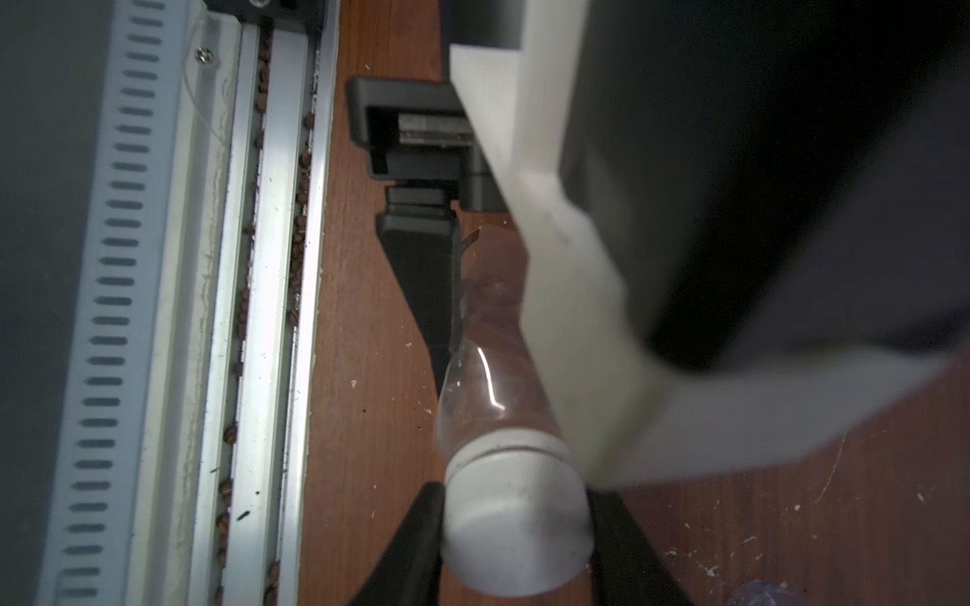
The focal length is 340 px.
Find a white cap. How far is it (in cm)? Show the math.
Pixel: (517, 541)
Edge pixels: (444, 512), (588, 512)
Size in pixels = 588 - 444 = 144 px
True size ≈ 3.4 cm
Depth = focal length * true size / size in pixels = 340 * 3.4 / 144 = 8.0 cm
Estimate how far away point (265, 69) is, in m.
0.233
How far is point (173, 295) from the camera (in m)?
0.209
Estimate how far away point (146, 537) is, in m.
0.196
